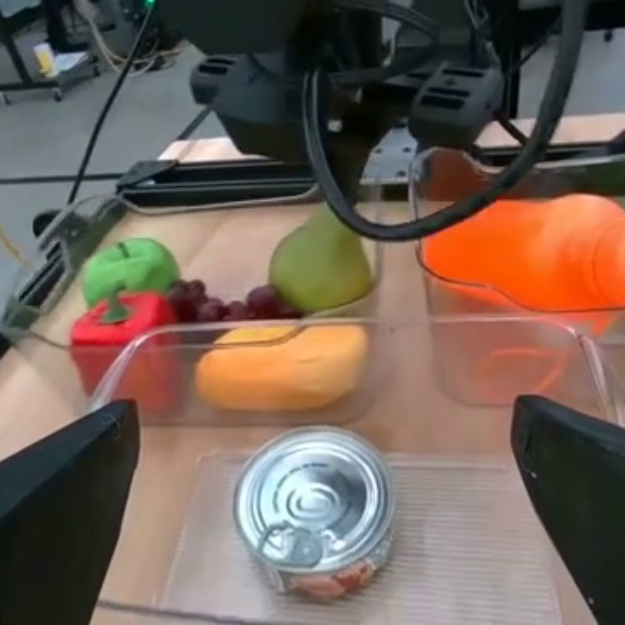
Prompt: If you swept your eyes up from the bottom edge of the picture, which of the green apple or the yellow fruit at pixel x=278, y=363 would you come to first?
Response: the yellow fruit

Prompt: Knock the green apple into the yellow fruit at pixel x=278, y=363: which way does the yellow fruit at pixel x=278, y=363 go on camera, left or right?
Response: right

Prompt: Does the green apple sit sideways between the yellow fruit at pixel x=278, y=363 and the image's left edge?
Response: yes

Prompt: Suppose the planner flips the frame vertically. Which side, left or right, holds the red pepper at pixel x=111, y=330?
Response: left

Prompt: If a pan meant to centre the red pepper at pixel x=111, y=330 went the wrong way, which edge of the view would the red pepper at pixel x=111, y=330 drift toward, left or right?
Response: left

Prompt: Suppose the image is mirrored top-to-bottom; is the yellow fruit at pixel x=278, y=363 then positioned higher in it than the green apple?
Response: yes

